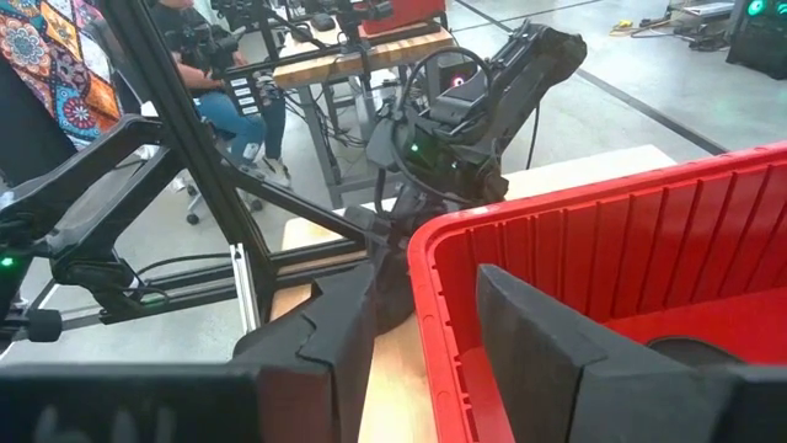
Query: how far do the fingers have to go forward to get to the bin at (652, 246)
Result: 288 millimeters.
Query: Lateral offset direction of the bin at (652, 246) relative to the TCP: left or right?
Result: Right.
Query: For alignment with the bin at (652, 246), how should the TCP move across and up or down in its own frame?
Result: Right 263 millimeters, then down 117 millimeters.
